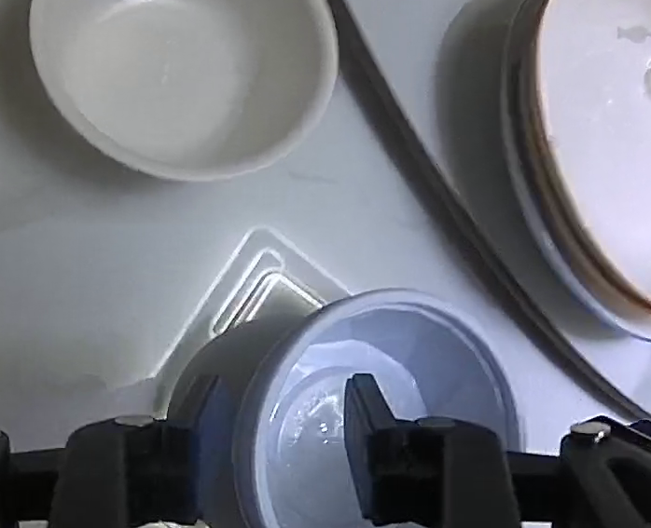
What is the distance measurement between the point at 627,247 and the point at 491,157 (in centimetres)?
8.2

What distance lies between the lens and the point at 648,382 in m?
0.363

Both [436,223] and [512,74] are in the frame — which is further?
[436,223]

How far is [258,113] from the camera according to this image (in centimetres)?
29.2

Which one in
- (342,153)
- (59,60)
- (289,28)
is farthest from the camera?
(342,153)

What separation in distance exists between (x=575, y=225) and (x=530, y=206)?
0.90 inches

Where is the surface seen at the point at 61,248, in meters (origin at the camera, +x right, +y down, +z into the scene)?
(-0.102, -0.006, 0.261)

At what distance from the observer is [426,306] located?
221mm

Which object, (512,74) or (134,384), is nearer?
(134,384)

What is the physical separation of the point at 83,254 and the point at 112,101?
6.5 centimetres

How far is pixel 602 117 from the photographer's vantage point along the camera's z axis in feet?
1.123

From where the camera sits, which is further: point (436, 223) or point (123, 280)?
point (436, 223)

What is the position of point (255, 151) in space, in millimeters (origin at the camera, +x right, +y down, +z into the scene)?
(-27, -44, 269)

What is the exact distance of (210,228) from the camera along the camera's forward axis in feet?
0.946

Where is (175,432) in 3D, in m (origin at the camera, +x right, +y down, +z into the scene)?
(-0.024, 0.028, 0.111)

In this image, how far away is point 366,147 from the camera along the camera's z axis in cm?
32.7

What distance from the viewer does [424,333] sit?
227 millimetres

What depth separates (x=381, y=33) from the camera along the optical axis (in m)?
0.322

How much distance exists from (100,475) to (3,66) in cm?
22.9

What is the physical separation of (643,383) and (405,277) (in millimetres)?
157

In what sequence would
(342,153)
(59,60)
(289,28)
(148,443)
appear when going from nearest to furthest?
(148,443) → (59,60) → (289,28) → (342,153)

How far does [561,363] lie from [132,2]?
10.92 inches

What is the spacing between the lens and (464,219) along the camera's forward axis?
33.2cm
